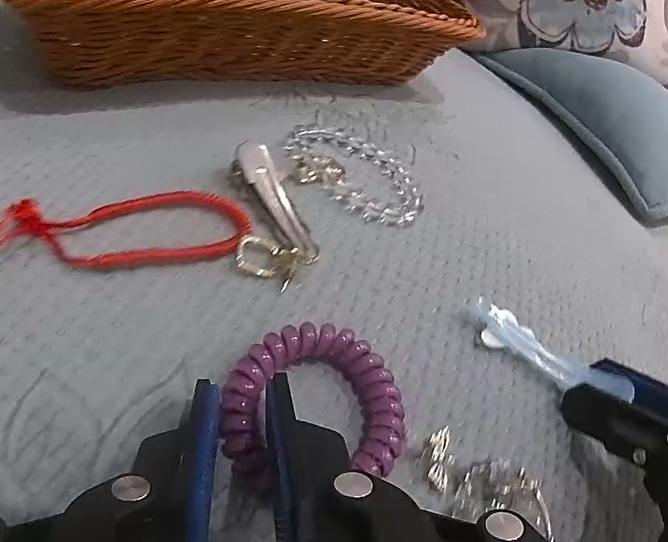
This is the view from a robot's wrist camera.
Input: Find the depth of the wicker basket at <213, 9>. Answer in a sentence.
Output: The distance between the camera and the wicker basket at <213, 9> comes out to 7.3 in.
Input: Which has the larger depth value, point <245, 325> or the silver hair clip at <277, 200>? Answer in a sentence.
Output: Between point <245, 325> and the silver hair clip at <277, 200>, the object deeper in the scene is the silver hair clip at <277, 200>.
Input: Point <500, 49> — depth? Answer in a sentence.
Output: The z-distance from the camera to point <500, 49> is 20.0 in.
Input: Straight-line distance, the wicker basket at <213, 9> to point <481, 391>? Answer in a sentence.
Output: The 3D distance between the wicker basket at <213, 9> and point <481, 391> comes to 7.3 in.
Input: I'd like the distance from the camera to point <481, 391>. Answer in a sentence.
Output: Judging by eye, point <481, 391> is 6.4 in from the camera.
